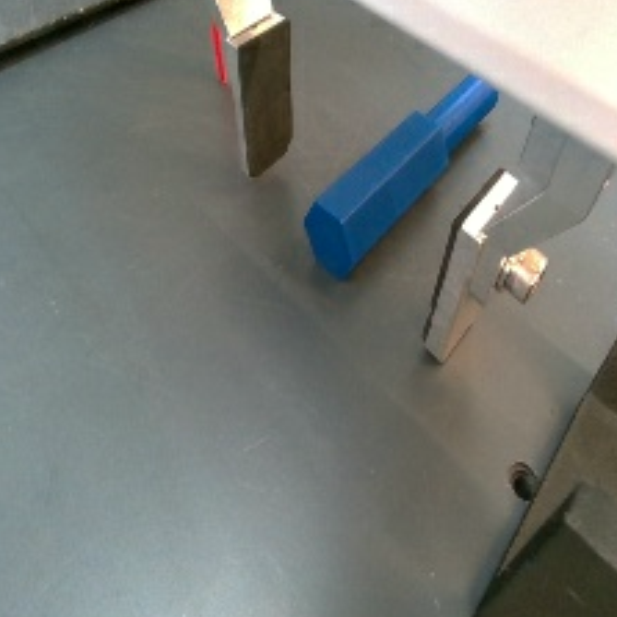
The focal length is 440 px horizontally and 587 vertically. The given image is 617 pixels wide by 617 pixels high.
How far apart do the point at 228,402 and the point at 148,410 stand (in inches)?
0.90

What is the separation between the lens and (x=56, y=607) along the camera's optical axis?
99mm

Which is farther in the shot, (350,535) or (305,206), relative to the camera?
(305,206)

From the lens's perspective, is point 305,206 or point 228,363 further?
point 305,206

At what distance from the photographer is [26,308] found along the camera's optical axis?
144mm

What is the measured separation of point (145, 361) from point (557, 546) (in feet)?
0.37

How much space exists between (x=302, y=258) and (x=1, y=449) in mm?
98

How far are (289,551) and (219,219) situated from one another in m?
0.10

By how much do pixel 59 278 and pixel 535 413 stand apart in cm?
15.6

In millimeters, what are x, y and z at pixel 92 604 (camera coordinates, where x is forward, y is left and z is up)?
(99, 50, -51)

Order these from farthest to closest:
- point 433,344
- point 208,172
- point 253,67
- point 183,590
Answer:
point 208,172 → point 253,67 → point 433,344 → point 183,590

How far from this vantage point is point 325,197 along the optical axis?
5.40 inches

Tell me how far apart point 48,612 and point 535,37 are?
0.425ft

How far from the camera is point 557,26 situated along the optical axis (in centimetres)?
6.2

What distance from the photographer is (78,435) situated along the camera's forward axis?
12.1 cm

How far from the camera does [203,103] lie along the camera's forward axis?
0.20 m

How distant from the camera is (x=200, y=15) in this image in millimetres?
249

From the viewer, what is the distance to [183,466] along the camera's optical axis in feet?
0.38

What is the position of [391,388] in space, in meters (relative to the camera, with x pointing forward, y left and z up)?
(0.126, -0.024, -0.018)

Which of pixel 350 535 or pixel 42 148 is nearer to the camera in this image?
pixel 350 535

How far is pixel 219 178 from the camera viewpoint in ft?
0.57

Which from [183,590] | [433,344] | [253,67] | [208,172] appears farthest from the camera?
[208,172]

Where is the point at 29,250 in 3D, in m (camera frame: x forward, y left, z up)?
(0.157, 0.101, 0.016)
